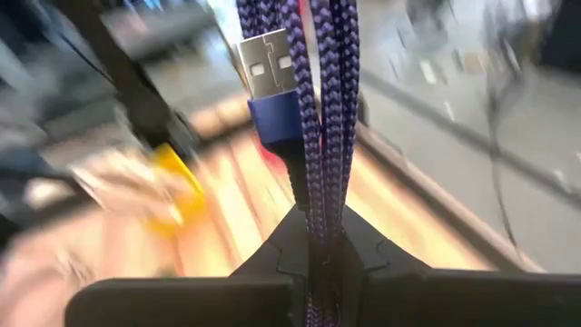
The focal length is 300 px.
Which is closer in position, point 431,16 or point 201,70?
point 431,16

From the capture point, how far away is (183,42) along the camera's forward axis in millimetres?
1024

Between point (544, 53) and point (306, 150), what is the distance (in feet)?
8.502

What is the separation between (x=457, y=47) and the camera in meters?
2.490

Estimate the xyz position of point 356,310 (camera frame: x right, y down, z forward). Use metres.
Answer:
(0.016, 0.034, 0.068)

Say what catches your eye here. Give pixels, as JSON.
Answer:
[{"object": "folded purple cable", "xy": [315, 222]}]

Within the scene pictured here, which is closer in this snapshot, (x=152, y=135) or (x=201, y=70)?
(x=152, y=135)

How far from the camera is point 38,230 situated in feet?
2.057

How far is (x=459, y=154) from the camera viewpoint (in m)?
1.631

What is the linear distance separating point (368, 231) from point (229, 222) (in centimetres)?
47.5

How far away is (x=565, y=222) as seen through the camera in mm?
1239

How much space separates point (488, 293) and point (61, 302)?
0.636m

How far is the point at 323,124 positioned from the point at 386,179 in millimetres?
482

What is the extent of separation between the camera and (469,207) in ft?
4.550

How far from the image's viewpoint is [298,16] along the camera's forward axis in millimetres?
66

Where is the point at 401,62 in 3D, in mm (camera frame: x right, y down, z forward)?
(974, -881, 2511)

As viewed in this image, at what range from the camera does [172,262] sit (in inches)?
19.40

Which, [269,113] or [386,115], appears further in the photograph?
[386,115]
